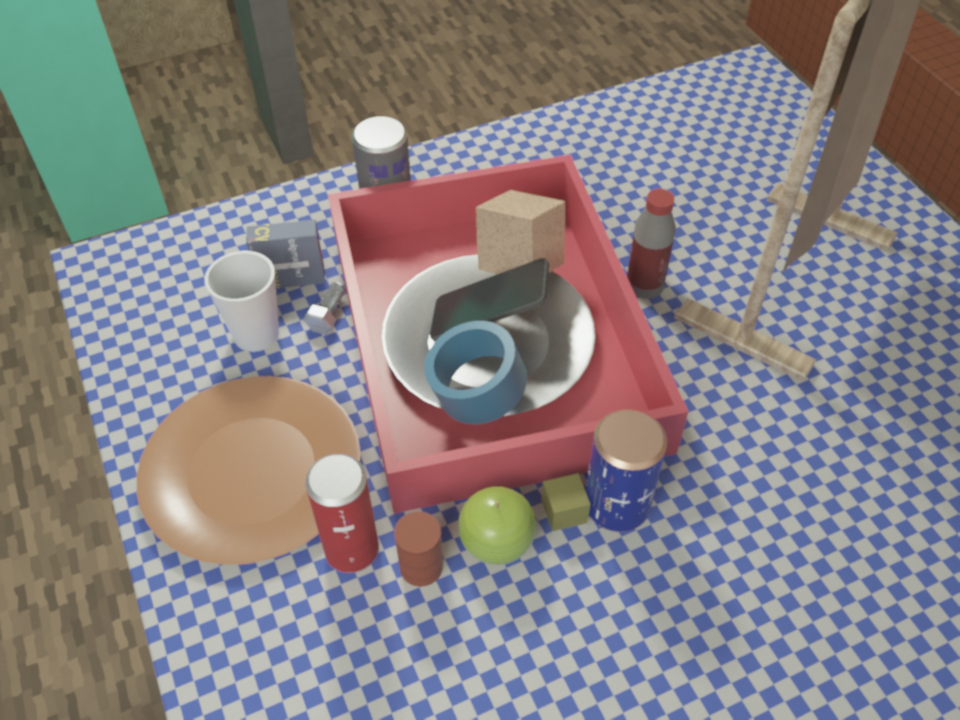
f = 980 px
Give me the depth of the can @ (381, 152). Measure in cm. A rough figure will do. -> 114 centimetres
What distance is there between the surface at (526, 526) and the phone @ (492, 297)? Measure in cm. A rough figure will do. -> 28 centimetres
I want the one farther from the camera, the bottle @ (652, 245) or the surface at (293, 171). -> the surface at (293, 171)
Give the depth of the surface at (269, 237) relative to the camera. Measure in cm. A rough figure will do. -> 111 centimetres
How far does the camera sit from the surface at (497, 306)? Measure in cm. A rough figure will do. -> 106 centimetres
